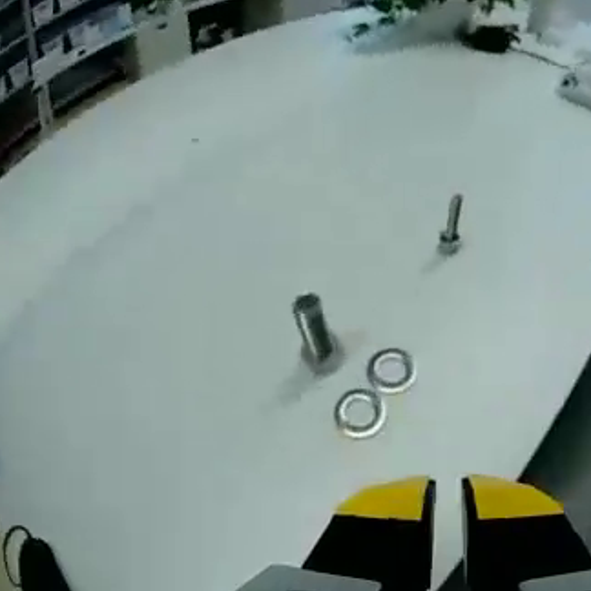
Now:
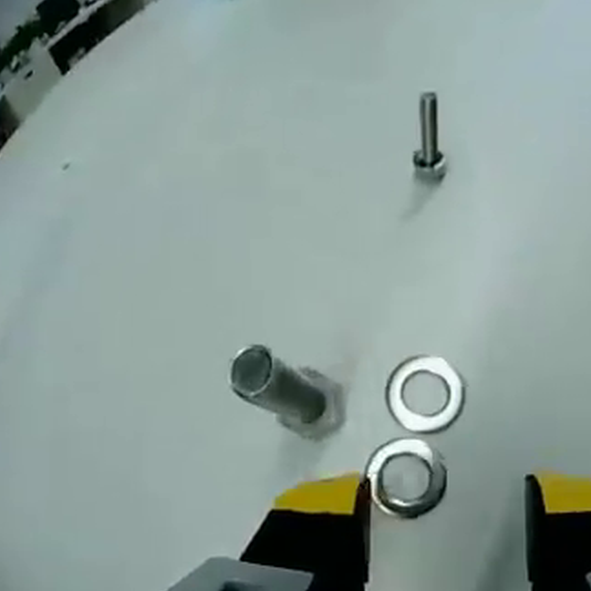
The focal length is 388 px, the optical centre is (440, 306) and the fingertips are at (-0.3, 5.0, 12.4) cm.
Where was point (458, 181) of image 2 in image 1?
[465, 258]
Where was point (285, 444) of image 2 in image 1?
[297, 368]
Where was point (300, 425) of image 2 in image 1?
[314, 358]
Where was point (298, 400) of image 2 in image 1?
[319, 340]
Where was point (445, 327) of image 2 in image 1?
[422, 341]
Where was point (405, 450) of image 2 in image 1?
[366, 398]
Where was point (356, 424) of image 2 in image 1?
[344, 373]
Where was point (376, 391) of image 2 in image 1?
[364, 359]
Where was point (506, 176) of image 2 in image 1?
[498, 263]
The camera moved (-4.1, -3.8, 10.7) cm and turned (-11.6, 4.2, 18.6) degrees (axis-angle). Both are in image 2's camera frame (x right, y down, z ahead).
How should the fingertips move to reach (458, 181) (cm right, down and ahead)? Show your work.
Same point in image 1: (465, 258)
Lens distortion: small
With the camera's turn undone = (465, 258) rotated by (11.6, -4.2, -18.6) degrees = (407, 175)
Disparity in x = 407 - 458 = -51 px
Pixels from centre = 407 - 440 = -33 px
Depth = (focal length * move right - pixels from centre * move ahead) / disparity = (388 * (-4.1) - (-33) * 10.7) / (-51) = (-1590.8 - (-353.1)) / (-51) = -1237.7 / (-51) = 24.3 cm
Right of the camera ≈ 1.2 cm
Down from the camera ≈ -8.1 cm
From the fingertips = (right, down, depth) - fingertips = (1.2, -8.1, 24.3) - (-0.3, 5.0, 12.4) = (1.5, -13.1, 11.9) cm
If I closed now, would that point be between the fingertips? no
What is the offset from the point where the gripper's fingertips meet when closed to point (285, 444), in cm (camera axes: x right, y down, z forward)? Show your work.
Same point in image 1: (297, 368)
Lens distortion: significant, but it mostly cancels in the depth
With the camera's turn undone = (297, 368) rotated by (11.6, -4.2, -18.6) degrees = (283, 338)
Disparity in y = 338 - 444 = -106 px
Pixels from centre = 338 - 306 = 32 px
Depth = (focal length * move down - pixels from centre * move ahead) / disparity = (388 * (-3.8) - 32 * 10.7) / (-106) = (-1474.4 - 342.4) / (-106) = -1816.8 / (-106) = 17.1 cm
Right of the camera ≈ -7.6 cm
Down from the camera ≈ 6.8 cm
From the fingertips = (right, down, depth) - fingertips = (-7.6, 6.8, 17.1) - (-0.3, 5.0, 12.4) = (-7.3, 1.8, 4.7) cm
If I closed now, would that point be between the fingertips? no
